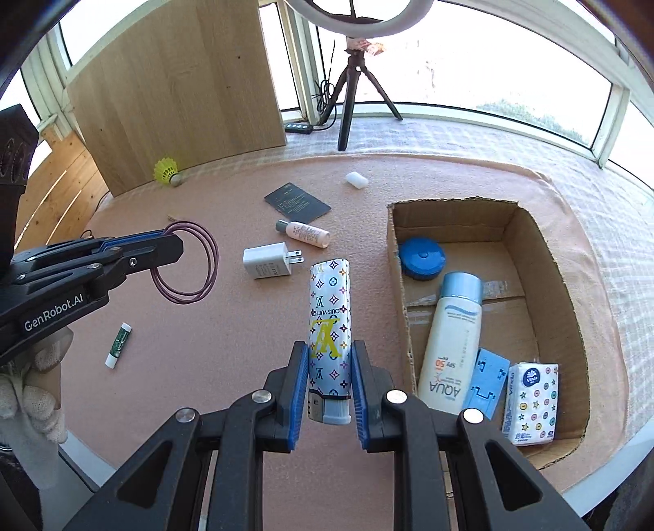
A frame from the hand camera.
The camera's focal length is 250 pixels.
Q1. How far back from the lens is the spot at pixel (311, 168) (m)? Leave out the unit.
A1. 0.383

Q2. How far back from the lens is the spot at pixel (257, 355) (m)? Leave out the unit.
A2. 0.242

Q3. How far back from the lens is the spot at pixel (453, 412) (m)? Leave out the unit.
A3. 0.165

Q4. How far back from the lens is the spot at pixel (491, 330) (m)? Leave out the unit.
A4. 0.216

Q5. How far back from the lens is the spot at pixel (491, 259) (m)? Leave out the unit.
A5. 0.252

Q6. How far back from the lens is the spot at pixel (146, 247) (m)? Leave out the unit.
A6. 0.108

